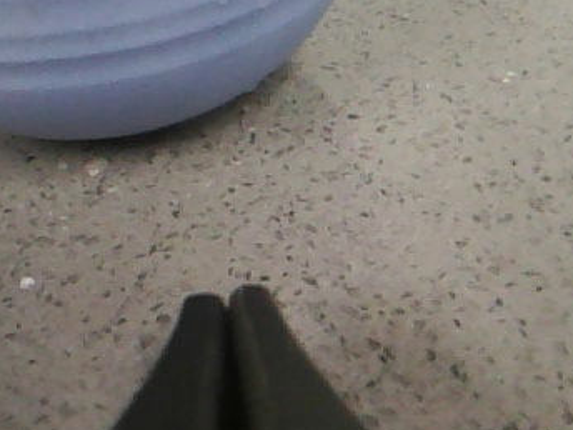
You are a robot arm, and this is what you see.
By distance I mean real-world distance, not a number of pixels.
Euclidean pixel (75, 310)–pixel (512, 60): 132 millimetres
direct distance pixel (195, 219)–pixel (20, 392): 53 millimetres
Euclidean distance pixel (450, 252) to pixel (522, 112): 52 millimetres
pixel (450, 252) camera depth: 173 millimetres
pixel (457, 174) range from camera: 190 millimetres
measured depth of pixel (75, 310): 166 millimetres
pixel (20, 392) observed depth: 153 millimetres
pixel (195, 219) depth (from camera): 184 millimetres
